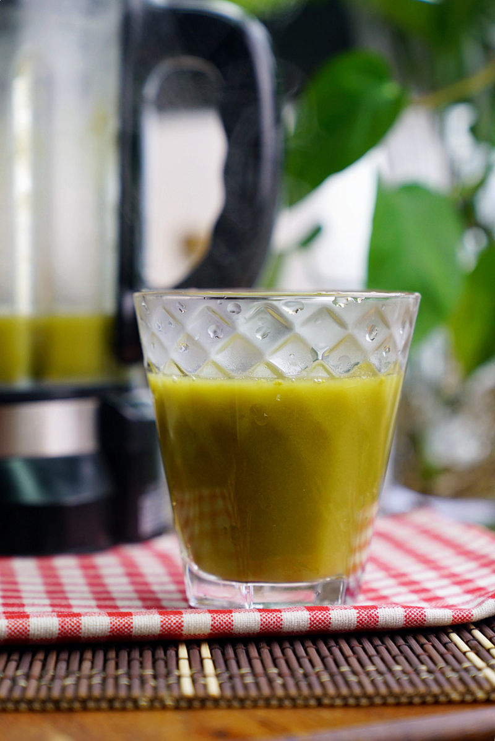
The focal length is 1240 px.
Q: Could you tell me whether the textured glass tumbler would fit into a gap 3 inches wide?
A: Nope.
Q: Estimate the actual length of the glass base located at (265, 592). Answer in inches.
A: About 2.2 inches.
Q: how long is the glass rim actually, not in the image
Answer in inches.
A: Approximately 3.5 inches.
